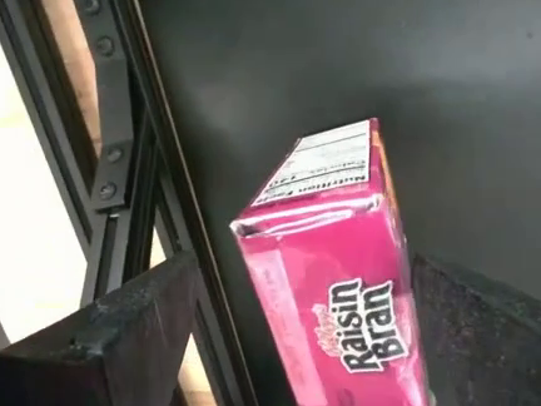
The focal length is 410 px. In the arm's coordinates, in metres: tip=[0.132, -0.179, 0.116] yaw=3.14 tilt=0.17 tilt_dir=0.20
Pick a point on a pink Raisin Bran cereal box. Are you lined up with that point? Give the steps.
Pink Raisin Bran cereal box: at (347, 282)
Where the gripper would land: (307, 261)
Offset right in the picture ≈ 0.011 m
Offset up in the picture ≈ -0.005 m
Picture right, in the arm's axes = (cos(yaw), sin(yaw)) = (cos(3.14), sin(3.14)) = (-1.000, 0.002)
Picture up, in the arm's axes = (-sin(yaw), cos(yaw)) = (-0.002, -1.000)
Move = offset right * picture right + offset up * picture up = 0.011 * (-1.000, 0.002) + (-0.005) * (-0.002, -1.000) = (-0.011, 0.005) m
Goal = tip + move = (0.132, -0.179) + (-0.011, 0.005) = (0.121, -0.174) m
Distance to move = sqrt((-0.011)^2 + 0.005^2) = 0.012 m
Lined up (within 0.02 m)? 0.012 < 0.02, so yes
